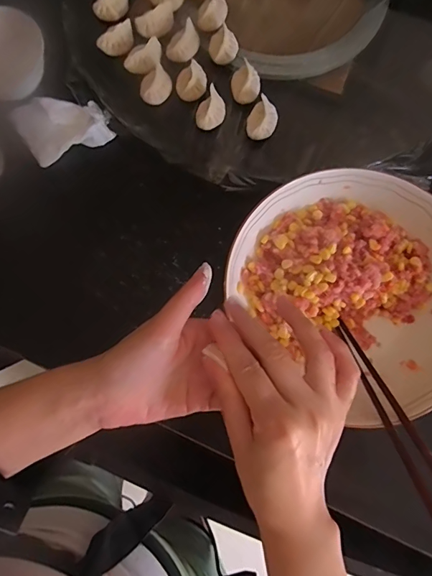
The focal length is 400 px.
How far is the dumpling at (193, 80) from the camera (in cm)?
50.1
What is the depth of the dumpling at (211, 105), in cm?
49.4
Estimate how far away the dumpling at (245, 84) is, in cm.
50.3
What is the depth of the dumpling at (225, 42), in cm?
51.4
